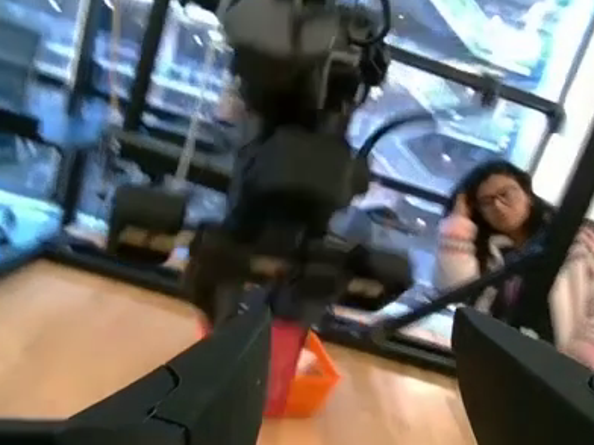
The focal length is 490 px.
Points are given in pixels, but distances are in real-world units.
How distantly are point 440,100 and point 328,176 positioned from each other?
11.039ft

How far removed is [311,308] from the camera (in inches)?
11.96

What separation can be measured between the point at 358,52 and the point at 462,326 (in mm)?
241

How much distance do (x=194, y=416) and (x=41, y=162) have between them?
357.7 cm

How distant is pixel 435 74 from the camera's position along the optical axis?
11.003 ft

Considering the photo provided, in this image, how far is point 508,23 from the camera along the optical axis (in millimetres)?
3258

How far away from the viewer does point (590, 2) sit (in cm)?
321.0

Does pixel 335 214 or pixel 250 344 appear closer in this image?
pixel 250 344

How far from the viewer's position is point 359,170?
292 millimetres

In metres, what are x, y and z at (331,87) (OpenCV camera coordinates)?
(0.021, -0.082, 0.301)

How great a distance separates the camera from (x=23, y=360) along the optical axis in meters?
0.506

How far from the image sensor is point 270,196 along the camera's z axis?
28.2cm

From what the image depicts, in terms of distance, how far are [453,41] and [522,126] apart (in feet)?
2.531

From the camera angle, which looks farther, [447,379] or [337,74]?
[447,379]

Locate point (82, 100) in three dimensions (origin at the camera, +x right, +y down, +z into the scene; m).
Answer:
(-1.422, -0.808, 3.333)

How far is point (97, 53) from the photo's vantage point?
3274 mm

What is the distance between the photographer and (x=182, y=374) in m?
0.072

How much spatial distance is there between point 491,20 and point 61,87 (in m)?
2.882

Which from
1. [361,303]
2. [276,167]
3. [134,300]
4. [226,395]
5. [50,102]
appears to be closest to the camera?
[226,395]

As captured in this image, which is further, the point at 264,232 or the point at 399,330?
the point at 399,330

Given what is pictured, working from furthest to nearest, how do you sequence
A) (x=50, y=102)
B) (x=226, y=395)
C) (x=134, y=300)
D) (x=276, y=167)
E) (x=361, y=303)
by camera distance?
(x=50, y=102) → (x=134, y=300) → (x=361, y=303) → (x=276, y=167) → (x=226, y=395)

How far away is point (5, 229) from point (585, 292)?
9.328 feet

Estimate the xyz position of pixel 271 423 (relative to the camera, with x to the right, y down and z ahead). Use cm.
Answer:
(-2.7, 22.0, 53.0)
